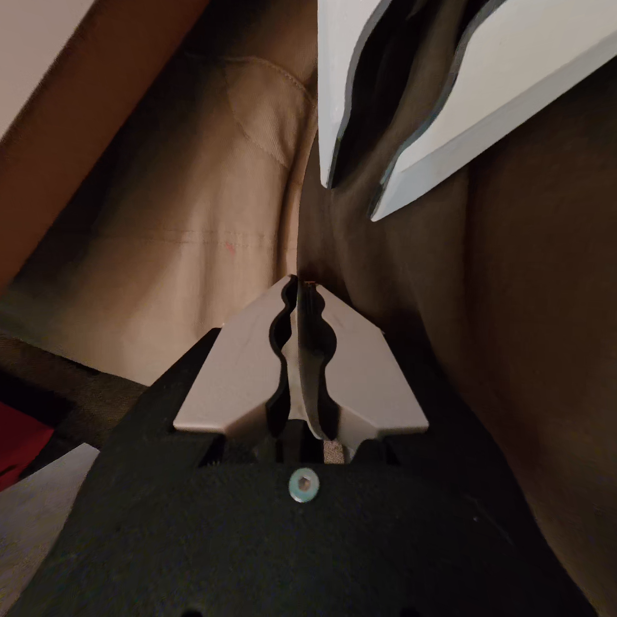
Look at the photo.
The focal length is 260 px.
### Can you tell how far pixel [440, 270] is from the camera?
Approx. 8.7 centimeters.

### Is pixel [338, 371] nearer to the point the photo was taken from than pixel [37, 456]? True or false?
True.

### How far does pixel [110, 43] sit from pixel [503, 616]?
Approx. 14.9 centimeters.

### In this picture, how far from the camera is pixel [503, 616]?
Approx. 3.7 centimeters.

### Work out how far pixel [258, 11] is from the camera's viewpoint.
Approx. 12.0 centimeters.

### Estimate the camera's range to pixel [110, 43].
Approx. 7.3 centimeters.

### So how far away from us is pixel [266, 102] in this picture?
Approx. 12.8 centimeters.

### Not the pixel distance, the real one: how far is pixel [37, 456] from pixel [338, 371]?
Approx. 114.8 centimeters.

